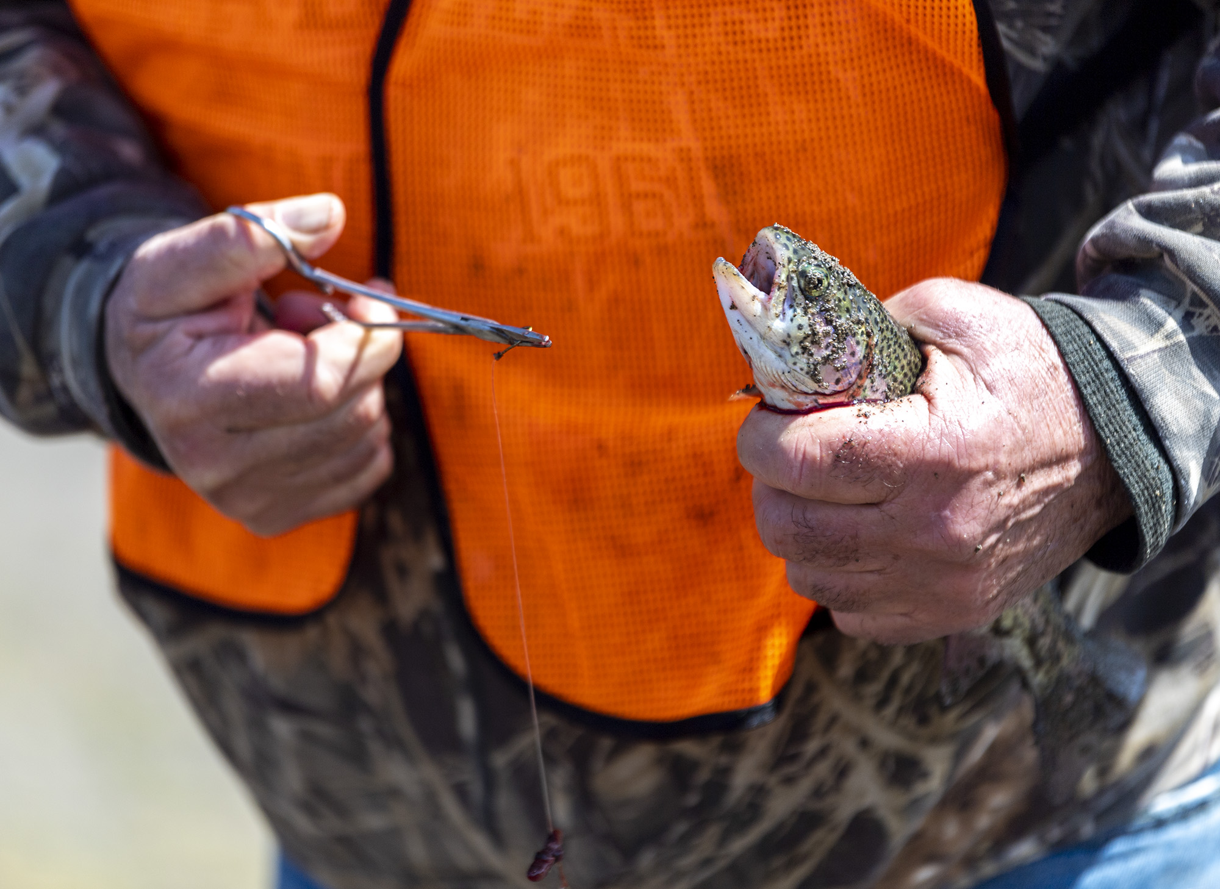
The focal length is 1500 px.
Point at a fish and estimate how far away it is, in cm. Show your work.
Position in the image: (883, 361)
Edge pixels: (751, 244), (1103, 756)
Size in the image = √((1103 − 751)² + (756 − 244)²) = 621 px
Actual size ≈ 18.3 cm
Distance = focal length × actual size ÷ size in the image = 1500 × 18.3 ÷ 621 = 44.2 cm
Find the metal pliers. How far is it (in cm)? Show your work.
Position in the image: (398, 301)
Edge pixels: (227, 211), (544, 347)
Size in the image = √((544 − 227)² + (347 − 211)²) = 345 px
Actual size ≈ 11.1 cm
Distance = focal length × actual size ÷ size in the image = 1500 × 11.1 ÷ 345 = 48.3 cm
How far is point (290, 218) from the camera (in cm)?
49.4
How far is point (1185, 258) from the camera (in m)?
0.43
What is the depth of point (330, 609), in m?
0.56
